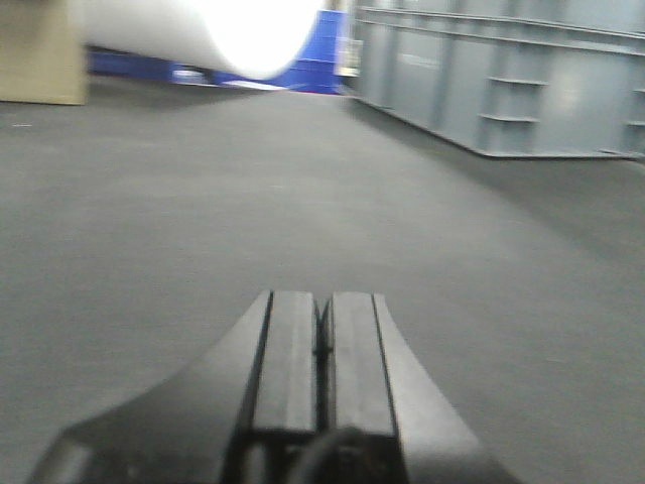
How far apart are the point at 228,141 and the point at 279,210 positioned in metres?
0.283

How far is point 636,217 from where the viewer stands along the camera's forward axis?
67.3cm

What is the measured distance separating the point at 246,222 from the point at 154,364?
0.748 feet

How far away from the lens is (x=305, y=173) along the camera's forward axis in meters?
0.687

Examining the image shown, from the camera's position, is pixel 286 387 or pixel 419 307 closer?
pixel 286 387

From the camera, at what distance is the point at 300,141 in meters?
0.845

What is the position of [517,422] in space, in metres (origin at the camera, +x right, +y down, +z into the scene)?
(0.120, 0.117, 0.290)

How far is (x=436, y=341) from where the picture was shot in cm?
35.6

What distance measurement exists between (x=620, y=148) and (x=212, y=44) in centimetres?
78.9

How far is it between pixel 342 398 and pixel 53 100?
92.5cm

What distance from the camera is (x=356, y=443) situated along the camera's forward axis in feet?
0.217

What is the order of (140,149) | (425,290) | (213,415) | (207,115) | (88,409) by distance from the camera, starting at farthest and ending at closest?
(207,115) → (140,149) → (425,290) → (88,409) → (213,415)

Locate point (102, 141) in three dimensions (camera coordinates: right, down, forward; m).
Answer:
(-0.294, -0.111, 0.710)

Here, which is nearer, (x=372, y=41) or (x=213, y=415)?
(x=213, y=415)

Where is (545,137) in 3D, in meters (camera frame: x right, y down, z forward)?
(0.397, -0.139, 0.845)

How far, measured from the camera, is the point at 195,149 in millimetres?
730

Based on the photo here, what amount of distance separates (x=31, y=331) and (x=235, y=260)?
16.4cm

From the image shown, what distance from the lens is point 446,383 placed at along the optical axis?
0.315m

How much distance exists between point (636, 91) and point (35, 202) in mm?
941

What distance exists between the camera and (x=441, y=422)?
0.071 m

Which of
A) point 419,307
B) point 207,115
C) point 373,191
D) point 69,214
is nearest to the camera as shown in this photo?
point 419,307

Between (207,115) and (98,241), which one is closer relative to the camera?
(98,241)

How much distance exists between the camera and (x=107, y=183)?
22.40 inches
